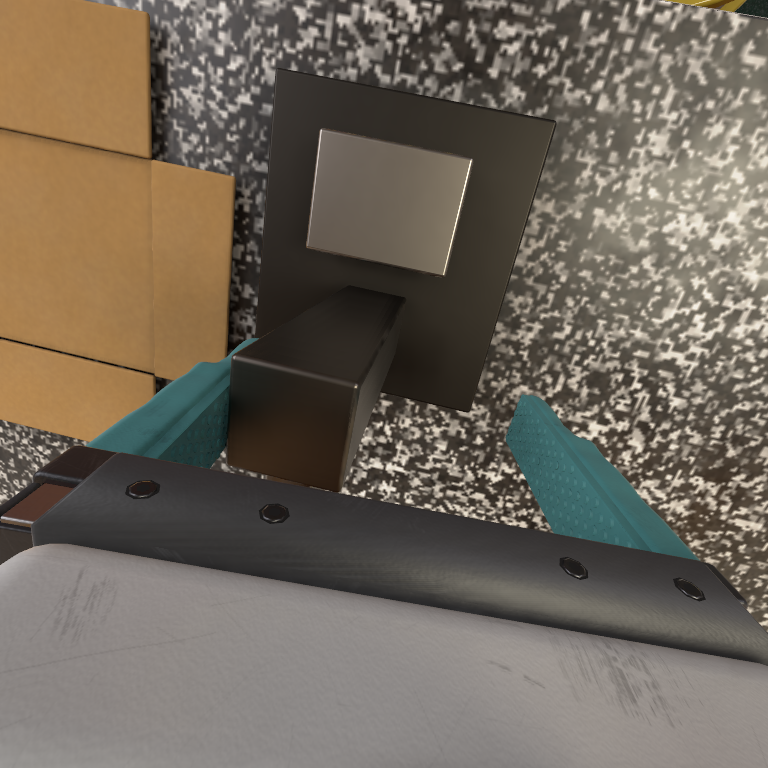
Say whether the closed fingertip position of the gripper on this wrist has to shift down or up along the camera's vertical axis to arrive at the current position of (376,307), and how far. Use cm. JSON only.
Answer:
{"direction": "up", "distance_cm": 4.5}

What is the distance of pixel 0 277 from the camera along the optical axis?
330 millimetres

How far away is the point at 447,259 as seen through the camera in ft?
0.733

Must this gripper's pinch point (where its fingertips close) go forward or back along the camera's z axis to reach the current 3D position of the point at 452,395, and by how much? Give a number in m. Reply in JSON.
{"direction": "forward", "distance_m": 0.102}

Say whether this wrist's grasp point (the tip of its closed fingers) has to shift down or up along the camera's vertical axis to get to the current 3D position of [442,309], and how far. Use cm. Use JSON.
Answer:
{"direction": "up", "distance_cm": 5.2}

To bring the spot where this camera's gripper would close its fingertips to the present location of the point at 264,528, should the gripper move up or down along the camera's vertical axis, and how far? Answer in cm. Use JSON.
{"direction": "down", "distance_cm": 1.8}

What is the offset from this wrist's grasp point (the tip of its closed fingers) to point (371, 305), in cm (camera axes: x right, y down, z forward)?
(-1.1, -4.6, 3.8)

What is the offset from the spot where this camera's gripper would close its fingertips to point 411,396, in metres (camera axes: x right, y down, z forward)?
(0.015, 0.005, 0.106)

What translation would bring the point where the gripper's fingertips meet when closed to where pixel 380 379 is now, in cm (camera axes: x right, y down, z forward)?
(-0.6, -0.6, 1.1)

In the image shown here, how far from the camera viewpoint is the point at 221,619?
0.048 meters

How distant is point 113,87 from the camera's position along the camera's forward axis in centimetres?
26.6

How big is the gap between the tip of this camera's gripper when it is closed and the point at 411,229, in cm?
9.3

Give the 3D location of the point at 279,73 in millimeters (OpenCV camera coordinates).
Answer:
(-59, -175, 234)

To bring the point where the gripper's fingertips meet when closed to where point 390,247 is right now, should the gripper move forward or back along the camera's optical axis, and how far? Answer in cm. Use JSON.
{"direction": "forward", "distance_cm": 3.9}

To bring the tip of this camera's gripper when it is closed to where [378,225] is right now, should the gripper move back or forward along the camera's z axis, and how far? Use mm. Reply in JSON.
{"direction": "forward", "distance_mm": 36}

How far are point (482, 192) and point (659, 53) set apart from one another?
12.2 cm

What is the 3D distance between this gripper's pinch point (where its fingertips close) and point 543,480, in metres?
0.071

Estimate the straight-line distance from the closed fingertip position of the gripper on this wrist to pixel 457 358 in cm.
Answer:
10.5

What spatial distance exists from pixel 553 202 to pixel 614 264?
58 millimetres

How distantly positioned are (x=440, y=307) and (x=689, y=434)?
0.210 m
